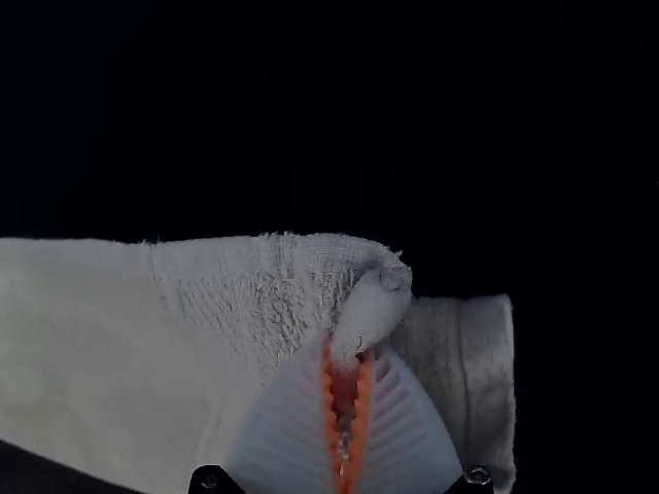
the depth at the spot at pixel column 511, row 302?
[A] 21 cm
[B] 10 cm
A
